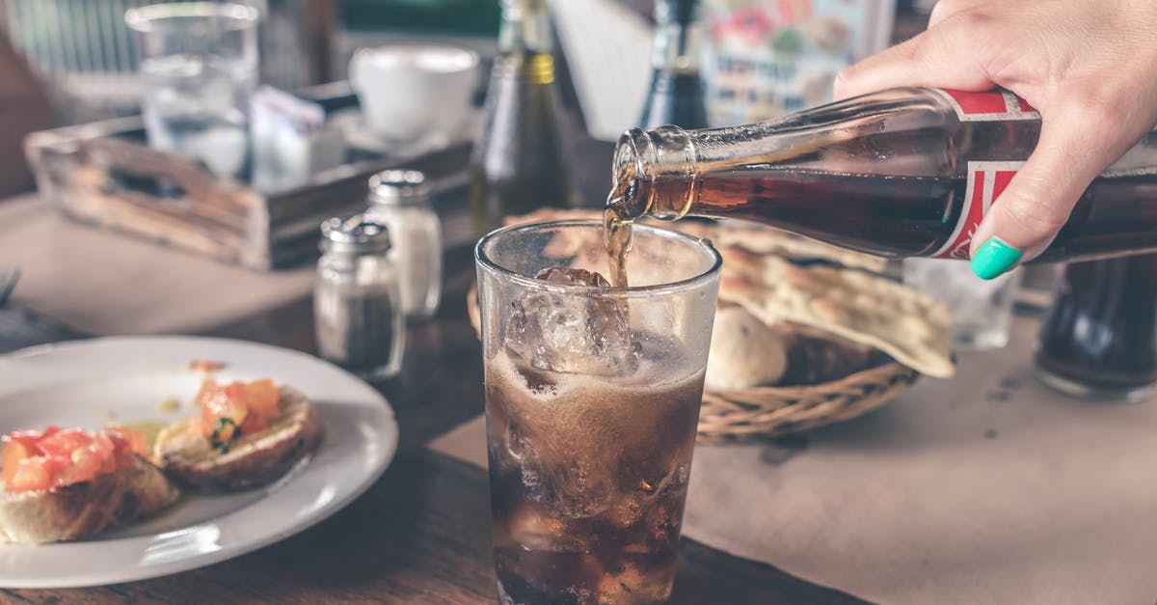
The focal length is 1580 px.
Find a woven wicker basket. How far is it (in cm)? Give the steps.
Position in the image: (782, 399)
Opposite edges: (476, 330), (901, 393)
Size in the image = √((901 − 476)² + (393 − 330)²) = 430 px
Actual size ≈ 20.2 cm
Distance from the camera = focal length × actual size ÷ size in the image = 1580 × 20.2 ÷ 430 = 74.2 cm
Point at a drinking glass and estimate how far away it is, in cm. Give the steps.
Position in the image: (592, 408)
Opposite edges: (582, 599), (600, 224)
Size in the image = √((600 − 582)² + (599 − 224)²) = 375 px
Actual size ≈ 14.6 cm
Distance from the camera = focal length × actual size ÷ size in the image = 1580 × 14.6 ÷ 375 = 61.5 cm
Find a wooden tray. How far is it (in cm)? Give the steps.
Position in the image: (208, 202)
Opposite edges: (39, 180), (458, 174)
Size in the image = √((458 − 39)² + (180 − 174)²) = 419 px
Actual size ≈ 28.4 cm
Distance from the camera = focal length × actual size ÷ size in the image = 1580 × 28.4 ÷ 419 = 107.1 cm
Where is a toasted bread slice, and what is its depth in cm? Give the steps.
Position in the image: (242, 451)
Opposite edges: (162, 467), (322, 429)
Size in the image = √((322 − 162)² + (467 − 429)²) = 164 px
Actual size ≈ 7.4 cm
Distance from the camera = focal length × actual size ÷ size in the image = 1580 × 7.4 ÷ 164 = 71.3 cm
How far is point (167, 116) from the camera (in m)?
1.105
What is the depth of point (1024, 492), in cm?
74.5
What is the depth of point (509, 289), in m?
0.608
